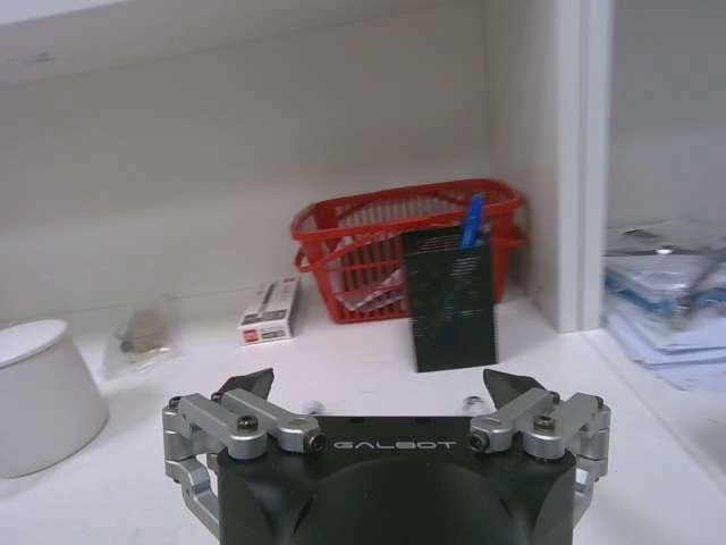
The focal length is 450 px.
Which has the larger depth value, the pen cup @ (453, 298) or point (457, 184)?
Point (457, 184), by depth.
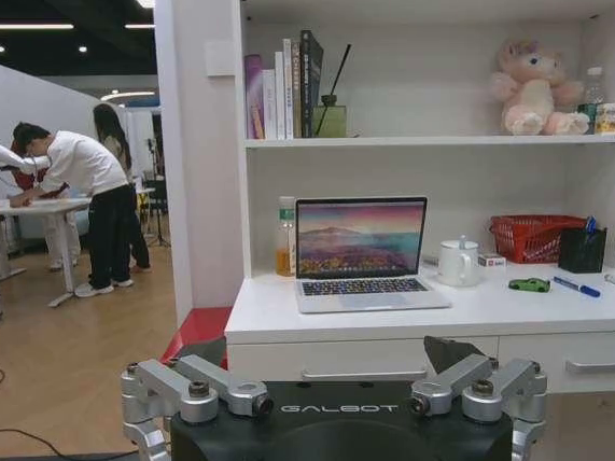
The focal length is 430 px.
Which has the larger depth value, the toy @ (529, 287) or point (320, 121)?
Point (320, 121), by depth.
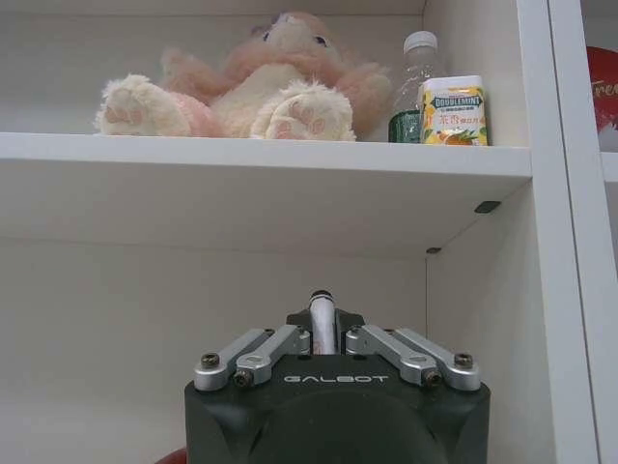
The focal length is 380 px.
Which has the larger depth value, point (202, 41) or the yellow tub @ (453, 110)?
Point (202, 41), by depth.
